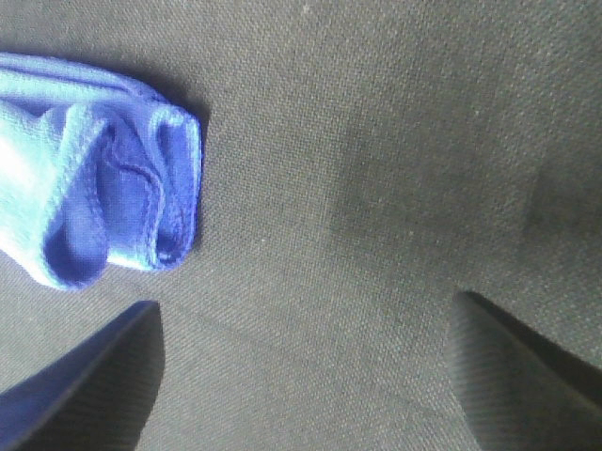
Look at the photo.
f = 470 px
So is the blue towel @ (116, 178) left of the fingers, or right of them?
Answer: left
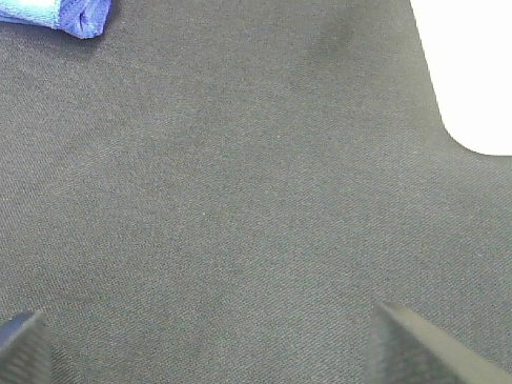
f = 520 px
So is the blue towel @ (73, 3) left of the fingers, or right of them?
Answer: left
